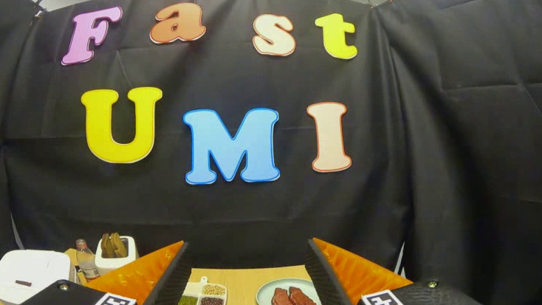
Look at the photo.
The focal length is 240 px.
How much is the distance from the spot at pixel (447, 160) to the spot seen at (86, 259)? Use centimetres. Roughly is fine. Digits only. 128
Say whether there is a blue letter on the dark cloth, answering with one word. Yes
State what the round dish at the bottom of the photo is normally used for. It is normally used for holding or serving food.
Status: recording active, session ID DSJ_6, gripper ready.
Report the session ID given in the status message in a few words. Session ID DSJ_6
Measure the spot at pixel (392, 20) to the spot at pixel (345, 107), straight line. Use centimetres. Roughly is fine. Digits only. 66
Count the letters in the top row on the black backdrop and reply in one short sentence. There are four letters in the top row.
